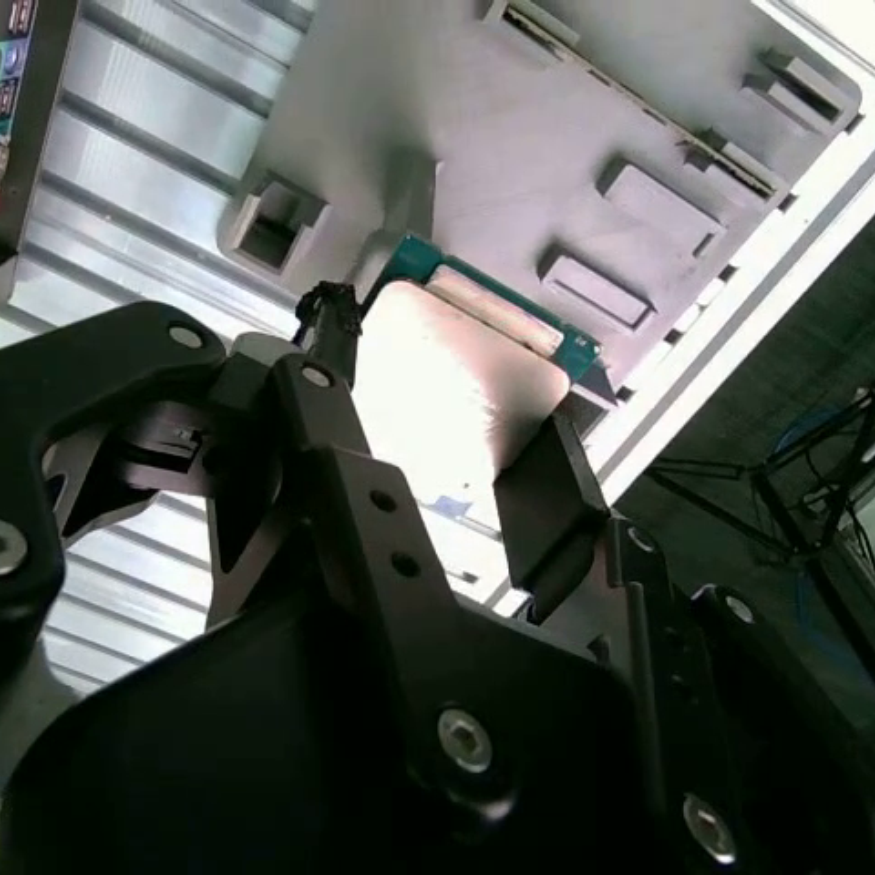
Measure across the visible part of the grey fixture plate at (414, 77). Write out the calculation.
True span ≈ 22.3 cm
Edges: (287, 80), (762, 217)
Span in the image = √((762 − 287)² + (217 − 80)²) = 494 px
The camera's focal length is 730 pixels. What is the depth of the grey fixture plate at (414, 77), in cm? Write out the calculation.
Depth = focal length × true span / span in the image = 730 × 22.3 / 494 = 33.0 cm
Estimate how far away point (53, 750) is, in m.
0.056
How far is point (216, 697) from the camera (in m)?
0.065
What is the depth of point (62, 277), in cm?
37.2
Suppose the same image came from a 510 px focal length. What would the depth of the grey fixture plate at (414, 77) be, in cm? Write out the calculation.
Depth = focal length × true span / span in the image = 510 × 22.3 / 494 = 23.0 cm
